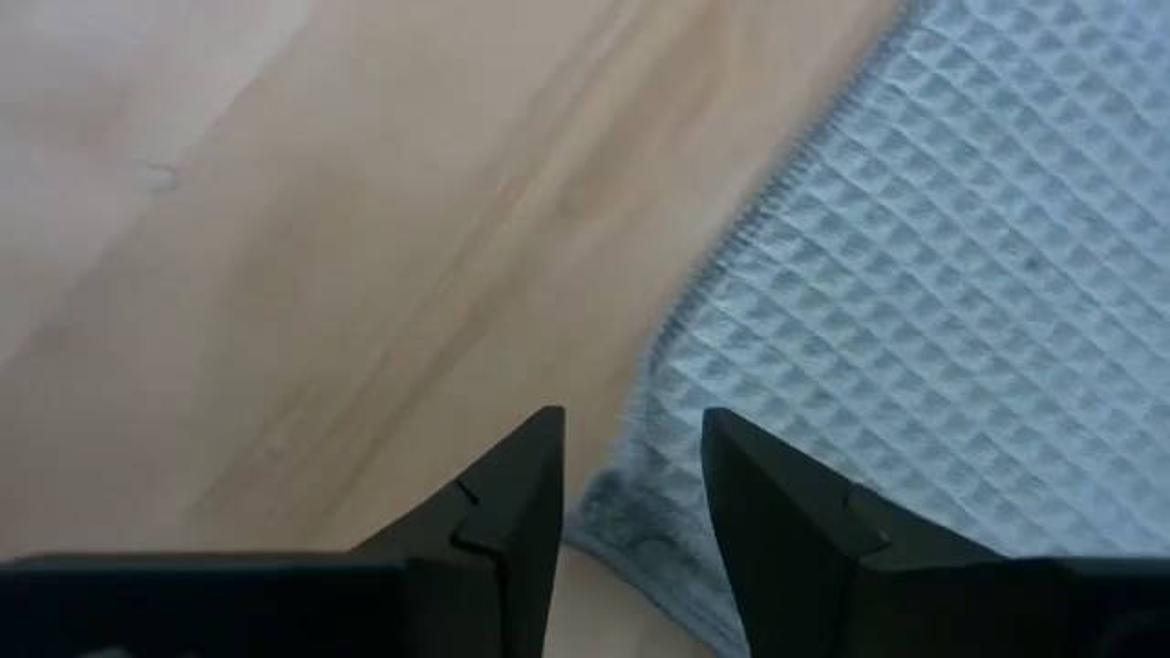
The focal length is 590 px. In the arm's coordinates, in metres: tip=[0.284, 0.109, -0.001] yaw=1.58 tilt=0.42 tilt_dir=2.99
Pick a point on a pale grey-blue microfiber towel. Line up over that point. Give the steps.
Pale grey-blue microfiber towel: pixel (920, 317)
Spot straight below the gripper: (632, 430)
Offset right in the image ≈ 0.065 m
Offset up in the image ≈ 0.023 m
Image right, in the arm's axes = (cos(yaw), sin(yaw)) = (cos(1.58), sin(1.58)) = (-0.009, 1.000)
Image up, in the arm's axes = (-sin(yaw), cos(yaw)) = (-1.000, -0.009)
Move = offset right × image right + offset up × image up = 0.065 × (-0.009, 1.000) + 0.023 × (-1.000, -0.009) = (-0.024, 0.065) m
New position = tip + move = (0.284, 0.109) + (-0.024, 0.065) = (0.260, 0.174) m
Distance to move = √((-0.024)² + 0.065²) = 0.069 m
Lined up before moving (within 0.02 m)? 0.069 ≥ 0.02, so no
